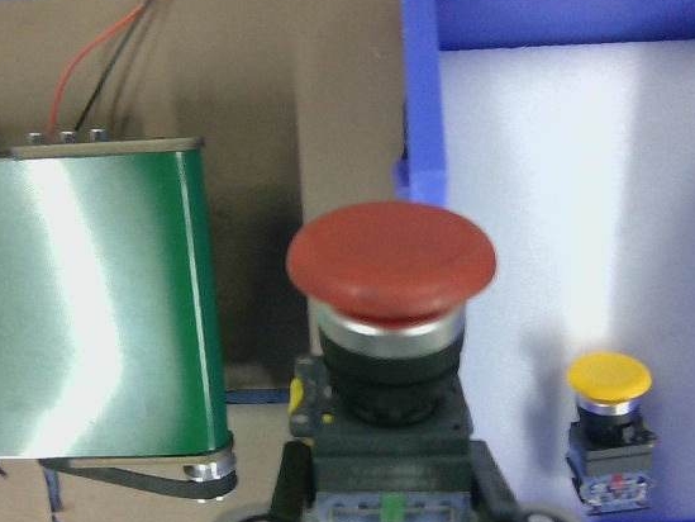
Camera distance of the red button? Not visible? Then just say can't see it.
approximately 13 centimeters

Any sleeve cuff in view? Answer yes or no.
no

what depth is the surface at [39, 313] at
approximately 28 centimeters

